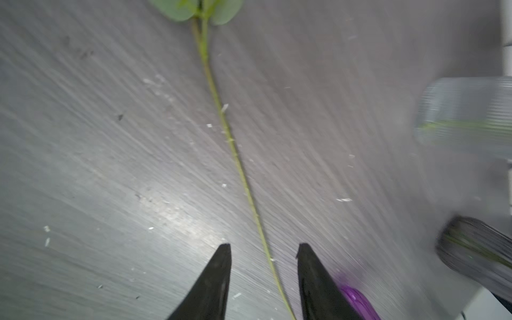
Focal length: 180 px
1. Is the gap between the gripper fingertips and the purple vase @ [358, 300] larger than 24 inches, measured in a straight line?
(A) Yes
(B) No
B
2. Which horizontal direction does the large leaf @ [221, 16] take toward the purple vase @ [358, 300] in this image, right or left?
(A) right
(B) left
A
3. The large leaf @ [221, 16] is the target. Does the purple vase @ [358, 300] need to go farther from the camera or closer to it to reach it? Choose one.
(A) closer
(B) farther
A
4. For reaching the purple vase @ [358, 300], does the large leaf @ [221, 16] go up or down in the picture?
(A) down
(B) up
A
